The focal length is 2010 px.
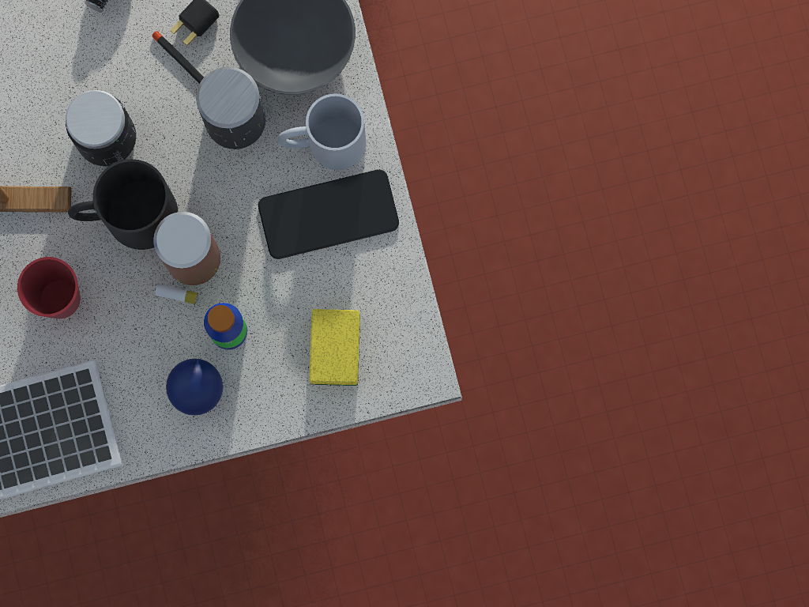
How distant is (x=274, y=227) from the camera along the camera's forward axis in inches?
95.27

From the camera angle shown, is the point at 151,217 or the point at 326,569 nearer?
the point at 151,217

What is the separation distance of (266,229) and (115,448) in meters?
0.316

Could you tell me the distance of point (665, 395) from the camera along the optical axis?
10.934 feet

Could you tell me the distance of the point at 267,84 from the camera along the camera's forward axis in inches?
95.61

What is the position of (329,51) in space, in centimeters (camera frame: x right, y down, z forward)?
(-9.1, -30.7, 245.6)

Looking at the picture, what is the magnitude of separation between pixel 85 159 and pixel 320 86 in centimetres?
29.9

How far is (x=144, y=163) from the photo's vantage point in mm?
2336

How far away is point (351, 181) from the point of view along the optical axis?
7.968ft

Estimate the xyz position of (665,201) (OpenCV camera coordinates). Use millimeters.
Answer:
(439, -171, 3387)

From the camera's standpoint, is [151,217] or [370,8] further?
[370,8]

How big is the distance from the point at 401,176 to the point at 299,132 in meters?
0.151

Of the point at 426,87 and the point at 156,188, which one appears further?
the point at 426,87

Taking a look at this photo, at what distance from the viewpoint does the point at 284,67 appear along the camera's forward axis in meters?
2.457

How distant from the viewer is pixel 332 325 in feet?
7.817

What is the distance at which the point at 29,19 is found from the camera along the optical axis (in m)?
2.473

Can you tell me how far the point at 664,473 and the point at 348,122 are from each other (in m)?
1.117
